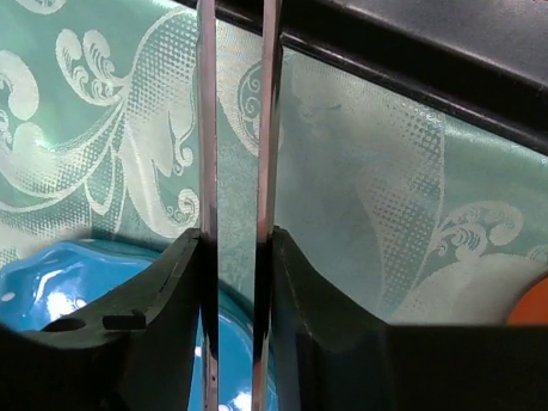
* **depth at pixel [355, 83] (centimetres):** 17
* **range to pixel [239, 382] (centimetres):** 25
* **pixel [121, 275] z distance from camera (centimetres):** 25
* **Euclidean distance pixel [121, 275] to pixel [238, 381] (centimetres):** 8
